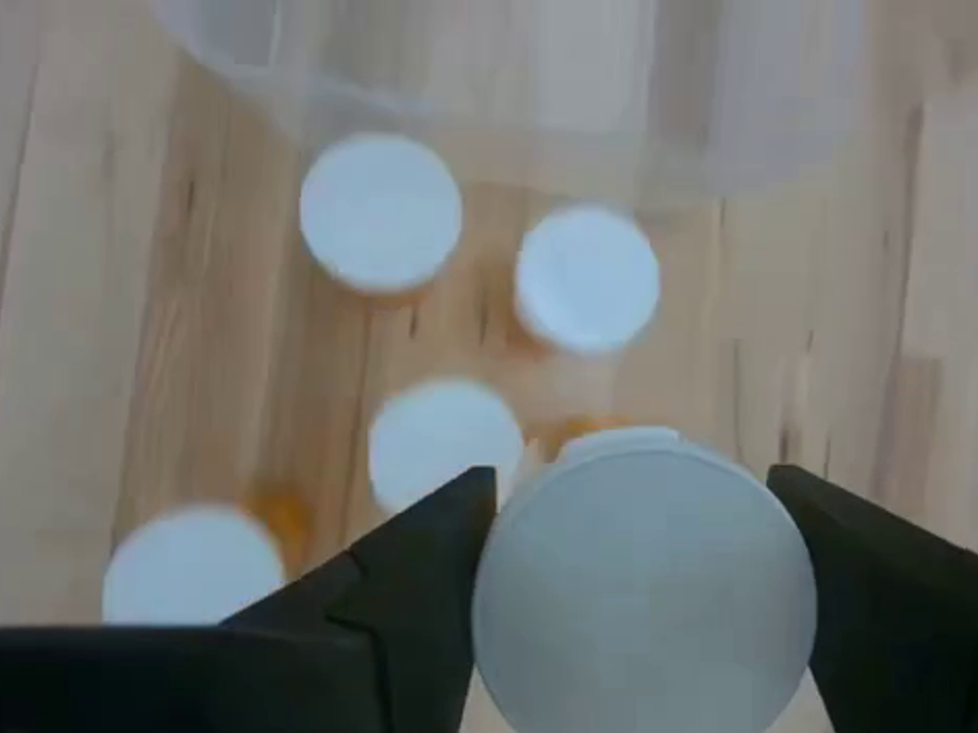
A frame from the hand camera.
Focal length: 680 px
Prompt: Robot, is the round white cap at (196, 567) under 20 centimeters from your finger tips?
Response: Yes

